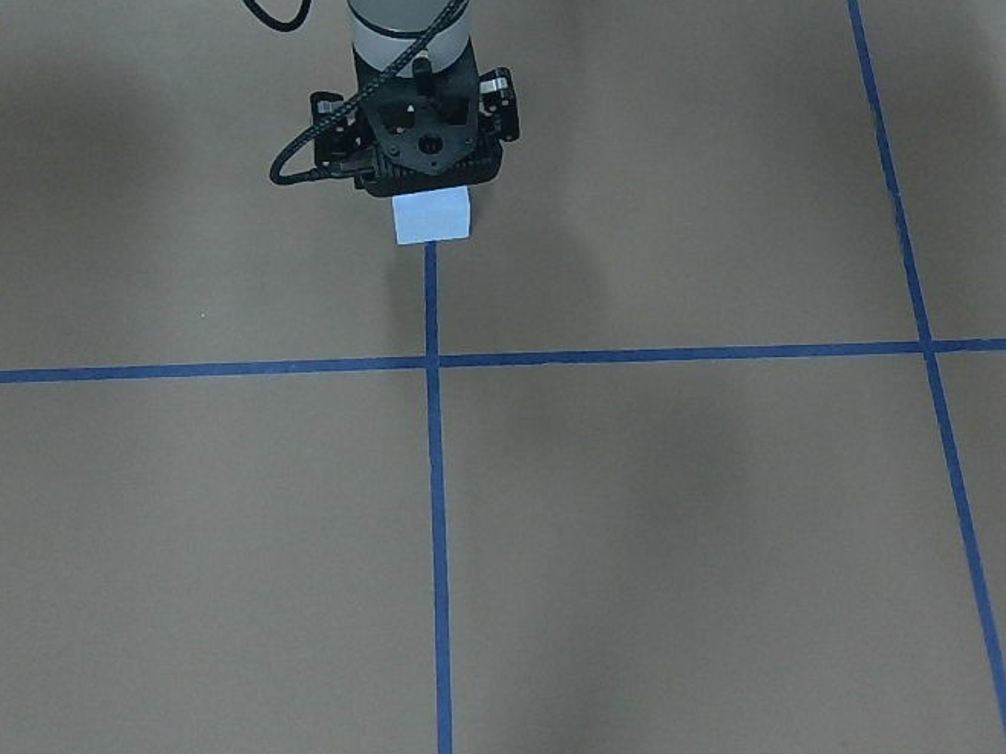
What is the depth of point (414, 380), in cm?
82.5
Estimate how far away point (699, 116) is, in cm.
94.0
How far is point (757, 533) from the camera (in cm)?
79.2
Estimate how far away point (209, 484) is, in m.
0.788
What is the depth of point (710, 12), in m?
0.985
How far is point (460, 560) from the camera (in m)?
0.775
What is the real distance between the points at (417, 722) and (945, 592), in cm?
39.5
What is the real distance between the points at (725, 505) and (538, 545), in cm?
14.7
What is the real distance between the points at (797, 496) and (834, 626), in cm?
9.5
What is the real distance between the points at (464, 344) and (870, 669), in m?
0.379
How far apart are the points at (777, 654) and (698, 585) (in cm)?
7.1
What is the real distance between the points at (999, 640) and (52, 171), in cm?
82.4
